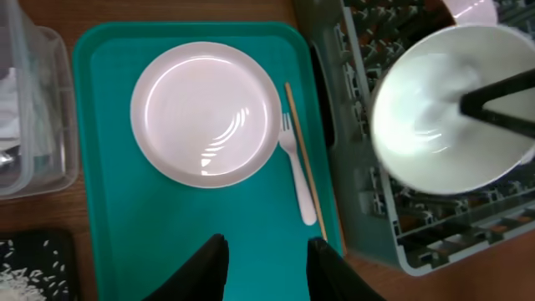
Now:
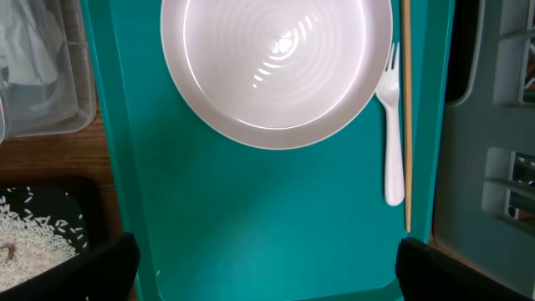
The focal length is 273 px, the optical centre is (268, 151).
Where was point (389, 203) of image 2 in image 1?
[306, 224]
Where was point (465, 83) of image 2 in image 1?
[333, 132]
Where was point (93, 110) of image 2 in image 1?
[76, 174]
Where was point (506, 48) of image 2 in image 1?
[343, 110]
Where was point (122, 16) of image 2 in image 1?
[102, 109]
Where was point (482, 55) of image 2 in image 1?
[335, 115]
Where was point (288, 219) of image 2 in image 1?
[232, 246]
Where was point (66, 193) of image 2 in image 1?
[46, 242]
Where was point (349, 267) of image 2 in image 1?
[287, 283]
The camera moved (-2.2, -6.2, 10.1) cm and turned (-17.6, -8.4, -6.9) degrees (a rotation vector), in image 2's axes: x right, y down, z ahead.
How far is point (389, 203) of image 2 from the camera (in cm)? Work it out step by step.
Same point in image 1: (306, 224)
Lens distortion: small
Without the rotation = (306, 224) rotated by (17.6, 8.4, 6.9) degrees = (342, 146)
Parallax in y = 146 − 203 = -57 px
Pixels from centre = 146 − 151 = -5 px
Depth = (focal length × move down − pixels from centre × move ahead) ÷ parallax = (273 × (-6.2) − (-5) × 10.1) ÷ (-57) = (-1692.6 − (-50.5)) ÷ (-57) = -1642.1 ÷ (-57) = 28.8 cm
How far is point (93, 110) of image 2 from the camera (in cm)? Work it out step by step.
Same point in image 1: (76, 174)
Lens distortion: small
Without the rotation = (76, 174) rotated by (17.6, 8.4, 6.9) degrees = (129, 71)
Parallax in y = 71 − 110 = -39 px
Pixels from centre = 71 − 151 = -80 px
Depth = (focal length × move down − pixels from centre × move ahead) ÷ parallax = (273 × (-6.2) − (-80) × 10.1) ÷ (-39) = (-1692.6 − (-808)) ÷ (-39) = -884.6 ÷ (-39) = 22.7 cm
